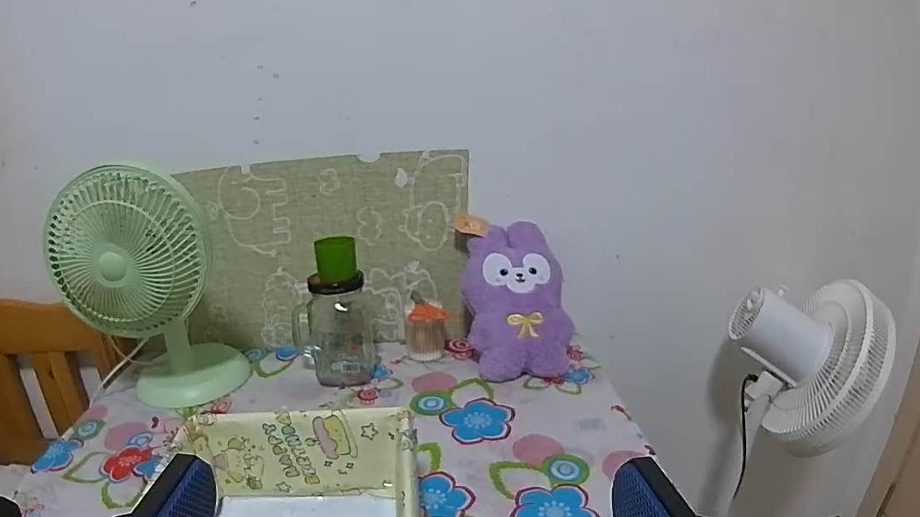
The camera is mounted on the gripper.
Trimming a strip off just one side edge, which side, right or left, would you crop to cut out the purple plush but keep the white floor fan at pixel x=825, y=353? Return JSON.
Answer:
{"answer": "left"}
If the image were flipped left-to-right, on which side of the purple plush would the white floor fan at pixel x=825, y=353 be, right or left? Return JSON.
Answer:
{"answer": "left"}
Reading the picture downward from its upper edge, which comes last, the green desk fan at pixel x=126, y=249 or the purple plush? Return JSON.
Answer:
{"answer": "the purple plush"}
